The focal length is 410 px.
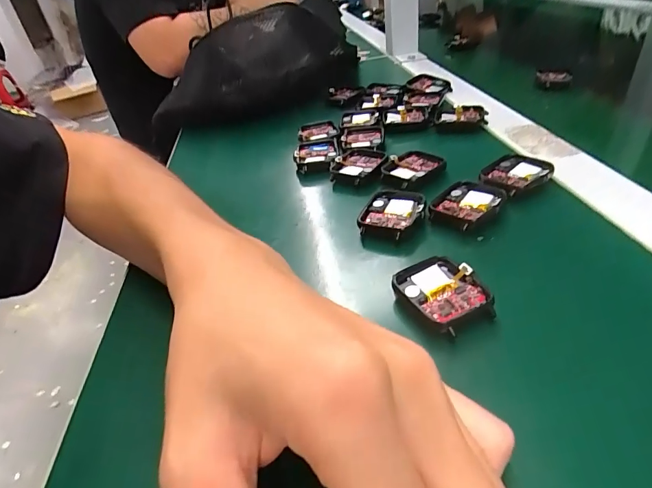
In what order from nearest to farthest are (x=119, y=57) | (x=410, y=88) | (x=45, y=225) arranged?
(x=45, y=225), (x=410, y=88), (x=119, y=57)

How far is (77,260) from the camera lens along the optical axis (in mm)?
1688

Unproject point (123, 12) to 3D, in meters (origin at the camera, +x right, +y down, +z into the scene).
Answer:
(-0.396, -0.454, 0.804)

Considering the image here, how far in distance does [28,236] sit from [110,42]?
0.769 m

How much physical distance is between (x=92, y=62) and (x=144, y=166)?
0.862 metres

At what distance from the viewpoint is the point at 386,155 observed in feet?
1.071

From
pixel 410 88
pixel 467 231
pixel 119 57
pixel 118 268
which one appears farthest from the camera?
pixel 118 268

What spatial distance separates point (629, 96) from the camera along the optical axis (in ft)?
2.405

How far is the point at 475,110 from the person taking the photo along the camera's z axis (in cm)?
38.4

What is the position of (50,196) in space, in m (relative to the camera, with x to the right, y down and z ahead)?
(-0.187, -0.032, 0.279)

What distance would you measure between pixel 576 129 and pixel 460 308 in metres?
1.410

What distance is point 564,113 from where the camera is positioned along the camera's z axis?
51.42 inches

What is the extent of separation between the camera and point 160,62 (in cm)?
76.3

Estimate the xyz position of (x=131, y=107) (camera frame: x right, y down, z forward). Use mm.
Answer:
(-443, -310, 935)

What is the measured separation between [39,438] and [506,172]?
1.276 metres

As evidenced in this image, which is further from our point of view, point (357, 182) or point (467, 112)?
point (467, 112)

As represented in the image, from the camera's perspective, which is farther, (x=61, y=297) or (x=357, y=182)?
(x=61, y=297)

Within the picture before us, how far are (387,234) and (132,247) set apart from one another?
150 millimetres

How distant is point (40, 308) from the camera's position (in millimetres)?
1418

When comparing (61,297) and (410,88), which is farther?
(61,297)

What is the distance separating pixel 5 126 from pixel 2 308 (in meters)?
1.494

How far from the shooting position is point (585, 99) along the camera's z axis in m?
1.249

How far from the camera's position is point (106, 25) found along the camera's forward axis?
84.3cm
